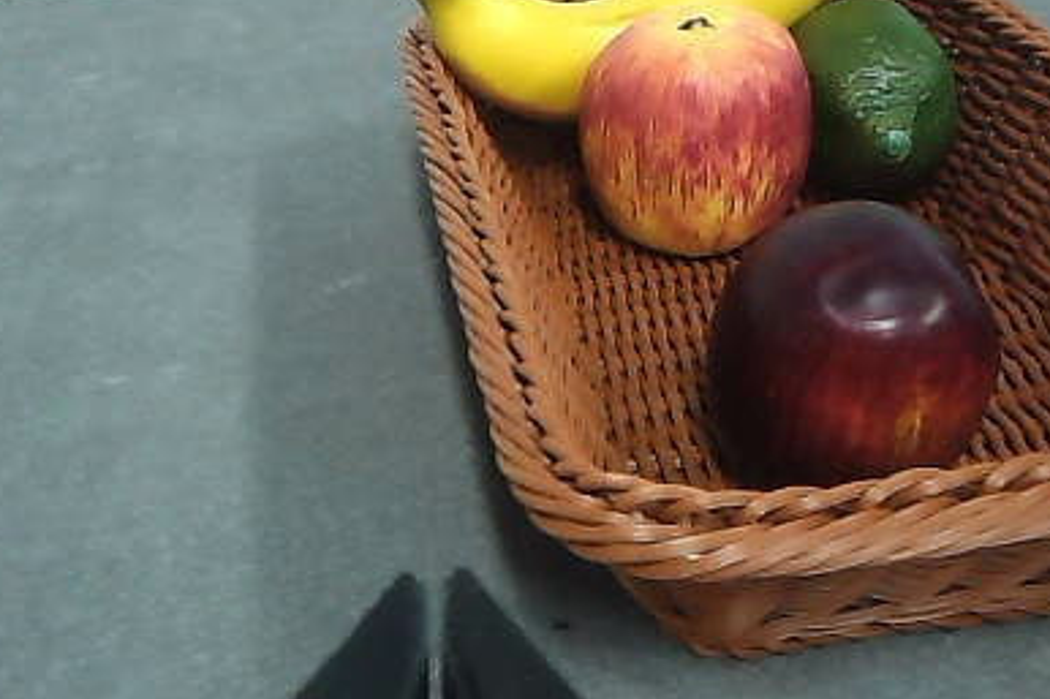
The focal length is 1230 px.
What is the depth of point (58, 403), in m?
0.357
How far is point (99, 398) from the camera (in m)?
0.359
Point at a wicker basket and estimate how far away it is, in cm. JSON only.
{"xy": [907, 529], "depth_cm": 20.8}
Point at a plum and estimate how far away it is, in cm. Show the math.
Position in the image: (858, 341)
Opposite edges: (712, 365), (990, 315)
Apparent size = √((990 - 712)² + (365 - 315)²) = 282 px
Physical size ≈ 6.1 cm
Depth = focal length · physical size / apparent size = 1230 · 6.1 / 282 = 26.6 cm
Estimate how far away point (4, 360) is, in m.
0.379
